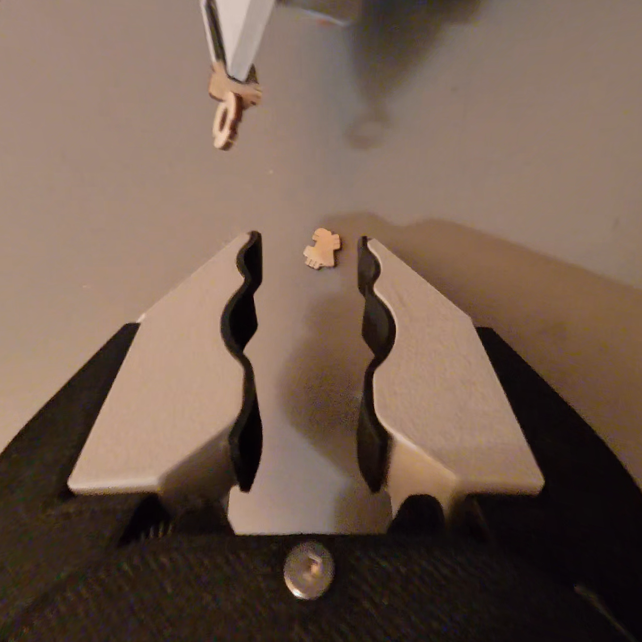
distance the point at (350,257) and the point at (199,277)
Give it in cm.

Around 7.6 centimeters.

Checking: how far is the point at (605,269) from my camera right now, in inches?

It's 5.8 inches away.

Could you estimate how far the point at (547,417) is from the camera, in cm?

Estimated at 7.6 centimeters.

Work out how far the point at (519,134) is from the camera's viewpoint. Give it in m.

The depth is 0.164 meters.

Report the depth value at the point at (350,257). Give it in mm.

The point at (350,257) sits about 169 millimeters away.

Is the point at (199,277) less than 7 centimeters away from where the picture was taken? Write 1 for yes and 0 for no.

0

